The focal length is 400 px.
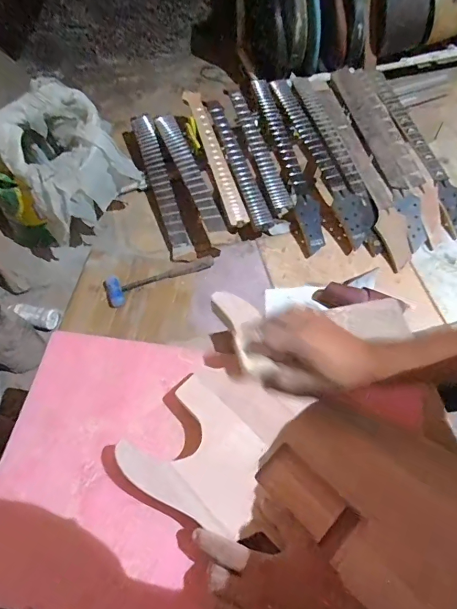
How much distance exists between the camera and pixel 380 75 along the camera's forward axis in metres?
1.357

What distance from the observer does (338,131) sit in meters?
1.237

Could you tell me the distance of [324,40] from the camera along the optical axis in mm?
1274

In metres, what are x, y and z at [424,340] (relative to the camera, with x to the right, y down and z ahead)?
(0.216, 0.040, 0.443)

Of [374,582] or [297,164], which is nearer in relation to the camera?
[374,582]

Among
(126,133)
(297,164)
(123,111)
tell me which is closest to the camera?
(297,164)

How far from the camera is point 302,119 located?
1269mm

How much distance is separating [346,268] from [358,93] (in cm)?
62.2

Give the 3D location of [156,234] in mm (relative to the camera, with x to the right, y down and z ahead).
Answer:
(-207, -203, 1165)

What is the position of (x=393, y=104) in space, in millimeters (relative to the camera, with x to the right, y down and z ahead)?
(531, -645, 1293)

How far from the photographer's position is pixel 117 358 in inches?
22.97

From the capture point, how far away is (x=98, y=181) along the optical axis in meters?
1.088

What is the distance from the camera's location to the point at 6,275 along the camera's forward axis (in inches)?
39.97

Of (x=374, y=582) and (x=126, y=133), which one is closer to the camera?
(x=374, y=582)

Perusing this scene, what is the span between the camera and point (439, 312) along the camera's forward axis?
106.8 cm

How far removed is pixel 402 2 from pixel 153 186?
975mm

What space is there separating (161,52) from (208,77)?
20.8cm

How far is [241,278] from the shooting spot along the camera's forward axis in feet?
3.549

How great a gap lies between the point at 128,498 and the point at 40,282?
0.744 m

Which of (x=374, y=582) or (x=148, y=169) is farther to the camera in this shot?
(x=148, y=169)

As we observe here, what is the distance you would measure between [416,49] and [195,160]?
908 mm

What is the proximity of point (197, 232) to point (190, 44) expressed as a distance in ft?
3.024

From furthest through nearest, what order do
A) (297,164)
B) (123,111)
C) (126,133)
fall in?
(123,111) → (126,133) → (297,164)
